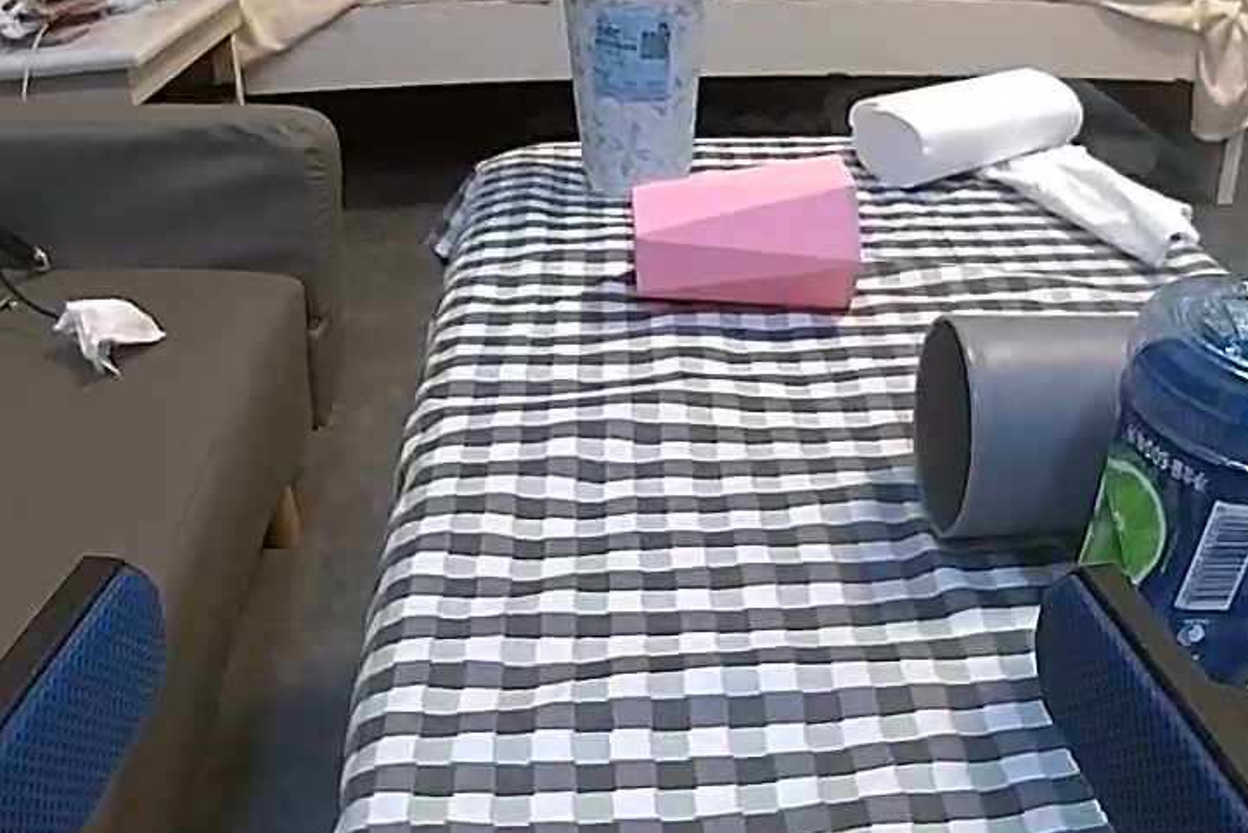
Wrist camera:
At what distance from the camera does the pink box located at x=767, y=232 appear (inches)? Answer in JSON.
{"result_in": 17.6}
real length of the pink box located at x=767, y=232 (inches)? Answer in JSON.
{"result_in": 3.7}
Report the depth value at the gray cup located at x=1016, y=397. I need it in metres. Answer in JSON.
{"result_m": 0.296}
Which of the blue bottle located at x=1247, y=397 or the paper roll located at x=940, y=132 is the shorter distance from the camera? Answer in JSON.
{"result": "blue bottle"}
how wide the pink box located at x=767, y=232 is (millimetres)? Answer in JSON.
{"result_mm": 58}
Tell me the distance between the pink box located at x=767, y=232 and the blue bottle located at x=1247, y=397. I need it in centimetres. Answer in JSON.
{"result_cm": 25.1}
